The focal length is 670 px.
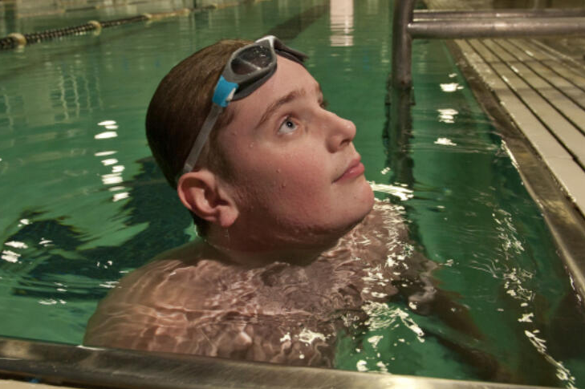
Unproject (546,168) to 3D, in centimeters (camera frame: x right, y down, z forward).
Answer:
(79, -9, 216)

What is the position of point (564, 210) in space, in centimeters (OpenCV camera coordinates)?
(69, 4, 175)

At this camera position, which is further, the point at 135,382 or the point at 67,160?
the point at 67,160

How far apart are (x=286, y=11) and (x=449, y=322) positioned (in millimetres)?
10649

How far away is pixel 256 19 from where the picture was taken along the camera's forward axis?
10022mm

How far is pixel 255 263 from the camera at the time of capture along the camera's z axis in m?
1.54

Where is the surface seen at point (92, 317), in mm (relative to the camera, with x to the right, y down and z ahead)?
(-457, 280, 1524)

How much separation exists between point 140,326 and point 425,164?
5.25 ft

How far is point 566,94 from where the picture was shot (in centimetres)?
333

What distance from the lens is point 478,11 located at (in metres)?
4.20

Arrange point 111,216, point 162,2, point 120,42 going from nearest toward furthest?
point 111,216 < point 120,42 < point 162,2

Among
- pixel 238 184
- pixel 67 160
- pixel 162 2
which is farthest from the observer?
pixel 162 2

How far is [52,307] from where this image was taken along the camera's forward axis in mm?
1704

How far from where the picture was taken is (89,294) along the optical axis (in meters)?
1.76

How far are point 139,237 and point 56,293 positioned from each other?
1.37 feet

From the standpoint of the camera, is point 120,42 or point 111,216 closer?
point 111,216

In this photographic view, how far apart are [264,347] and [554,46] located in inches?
186

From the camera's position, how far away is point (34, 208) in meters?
2.38

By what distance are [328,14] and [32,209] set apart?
29.0 feet

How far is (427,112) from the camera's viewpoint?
11.3ft

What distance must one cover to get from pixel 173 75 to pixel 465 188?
126cm

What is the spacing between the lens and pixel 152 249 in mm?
2083

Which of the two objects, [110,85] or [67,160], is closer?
[67,160]
